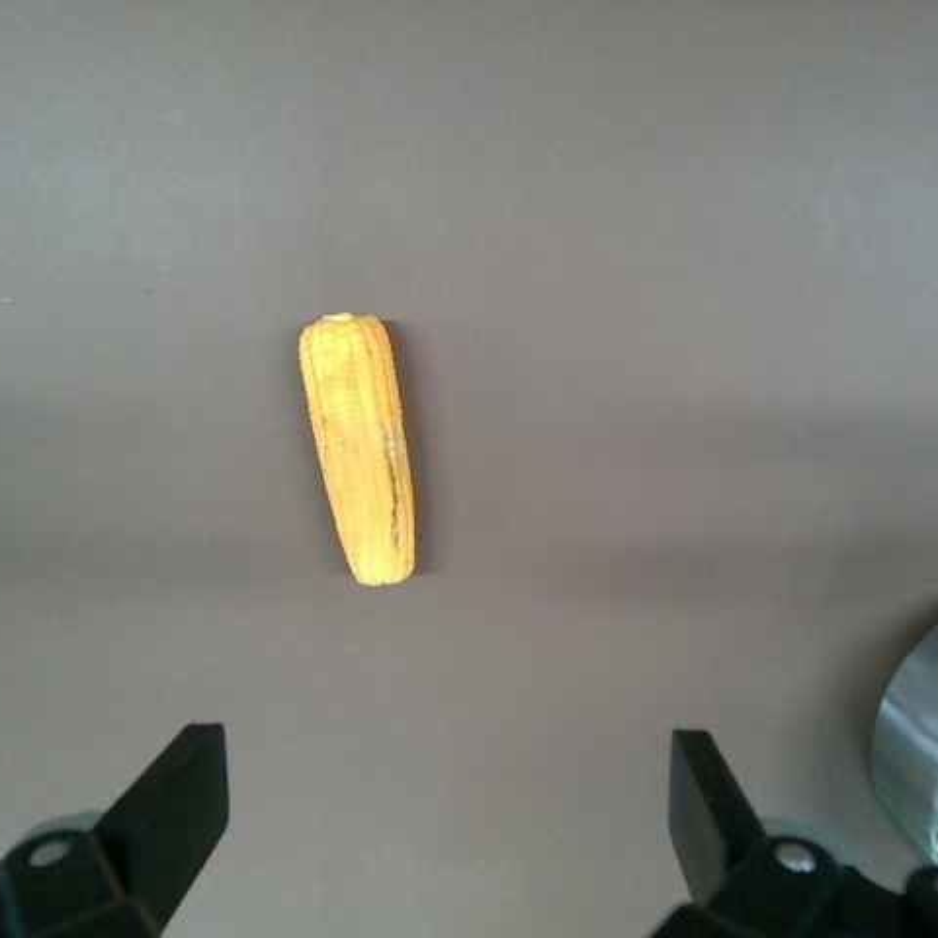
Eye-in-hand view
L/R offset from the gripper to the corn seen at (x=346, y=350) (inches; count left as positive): +3
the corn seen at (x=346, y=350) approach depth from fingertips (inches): 10
